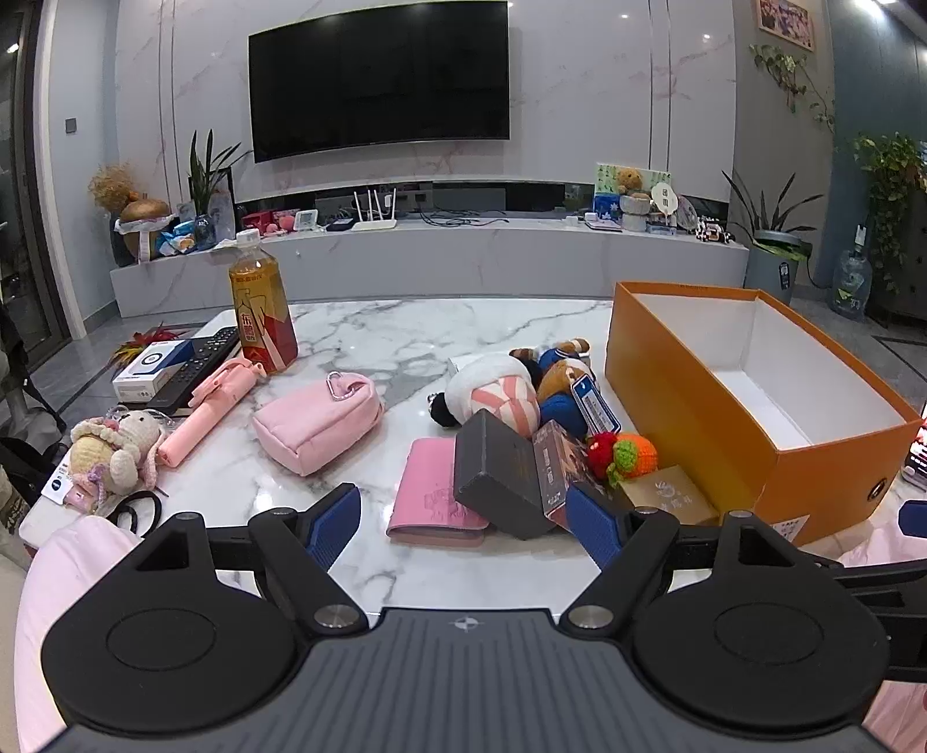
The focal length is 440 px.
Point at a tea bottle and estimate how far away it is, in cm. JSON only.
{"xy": [261, 307], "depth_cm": 43.6}
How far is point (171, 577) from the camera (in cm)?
6.2
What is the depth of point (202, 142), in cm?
174.4
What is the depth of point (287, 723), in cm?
3.9
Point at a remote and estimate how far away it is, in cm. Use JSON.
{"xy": [197, 365], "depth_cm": 44.3}
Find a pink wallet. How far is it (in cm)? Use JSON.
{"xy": [432, 493], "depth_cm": 30.5}
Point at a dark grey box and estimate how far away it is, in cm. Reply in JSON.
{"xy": [499, 464], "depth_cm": 27.1}
